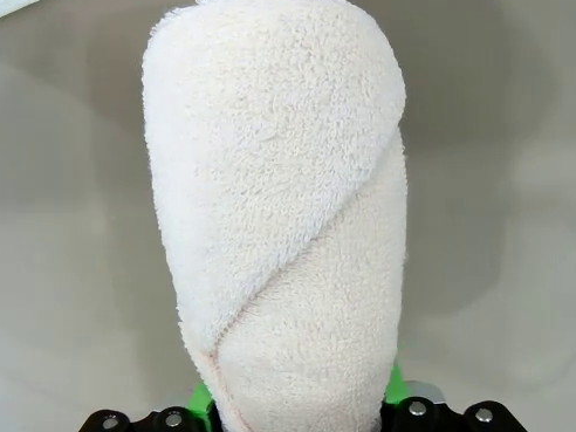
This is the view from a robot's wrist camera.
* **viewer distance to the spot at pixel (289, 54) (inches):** 3
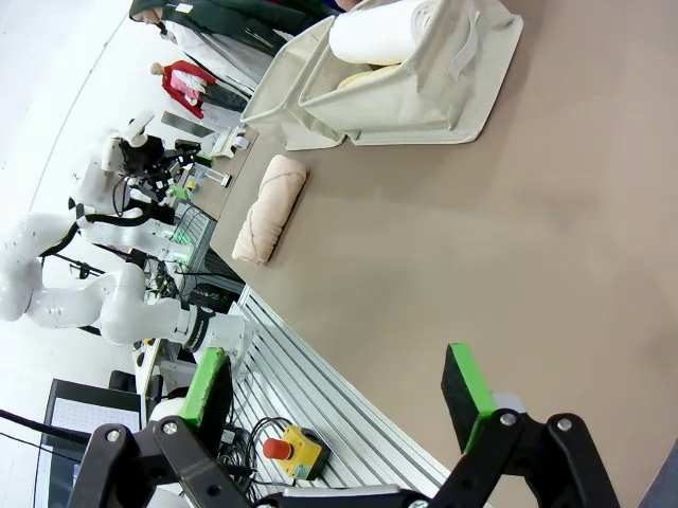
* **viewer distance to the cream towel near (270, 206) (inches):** 27
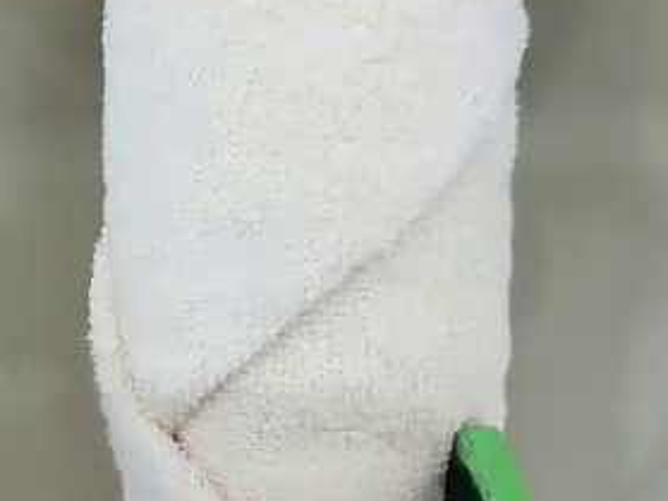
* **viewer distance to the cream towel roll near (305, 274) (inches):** 5
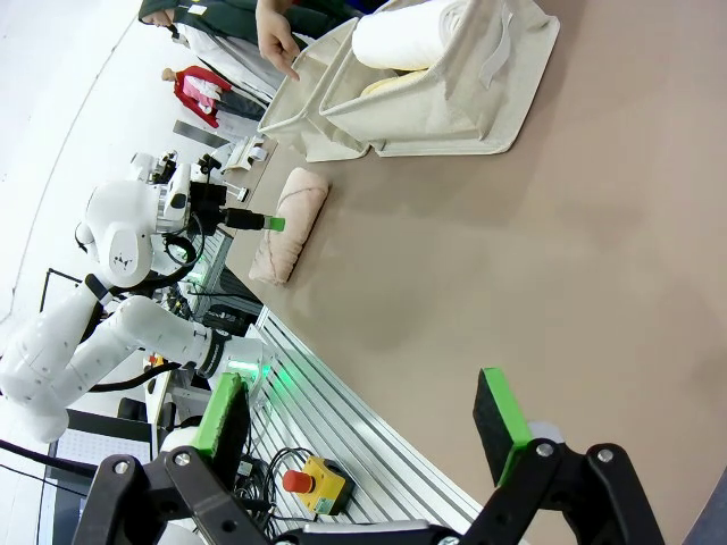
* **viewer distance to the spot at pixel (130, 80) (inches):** 138
